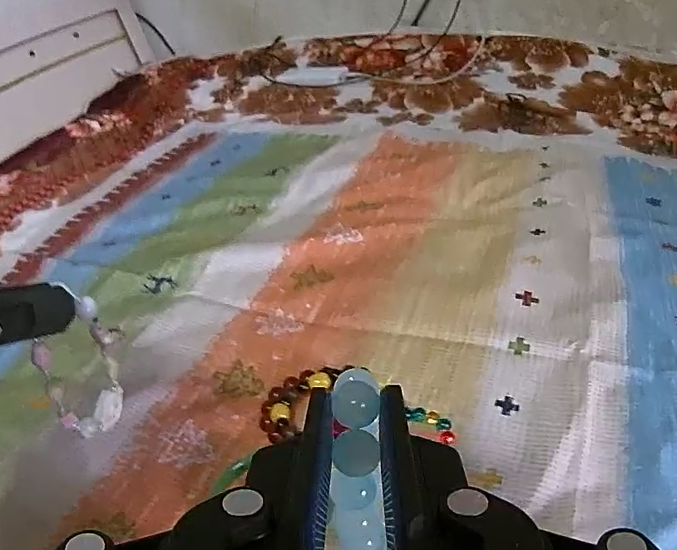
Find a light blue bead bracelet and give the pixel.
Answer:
[358,472]

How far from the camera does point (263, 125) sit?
0.846 m

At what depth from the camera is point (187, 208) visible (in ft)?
2.027

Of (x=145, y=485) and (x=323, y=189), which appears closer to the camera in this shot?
(x=145, y=485)

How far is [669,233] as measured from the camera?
45.7 cm

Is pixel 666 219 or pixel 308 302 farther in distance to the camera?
pixel 666 219

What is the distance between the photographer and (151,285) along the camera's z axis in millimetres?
482

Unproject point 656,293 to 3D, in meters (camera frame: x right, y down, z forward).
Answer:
(0.273, 0.015, 0.379)

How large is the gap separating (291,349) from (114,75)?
3.647ft

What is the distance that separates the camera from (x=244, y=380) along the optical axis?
37.1cm

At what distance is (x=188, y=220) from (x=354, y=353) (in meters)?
0.313

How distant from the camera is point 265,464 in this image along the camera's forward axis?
0.092 meters

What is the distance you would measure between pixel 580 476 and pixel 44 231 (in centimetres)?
69.0

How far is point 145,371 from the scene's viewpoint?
381mm

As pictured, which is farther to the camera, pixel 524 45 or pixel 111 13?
pixel 111 13

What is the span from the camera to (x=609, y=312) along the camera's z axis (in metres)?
0.369

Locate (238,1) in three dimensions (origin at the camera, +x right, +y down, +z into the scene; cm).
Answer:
(-25.3, -67.4, 111.7)

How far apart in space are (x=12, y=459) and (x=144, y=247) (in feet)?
0.973
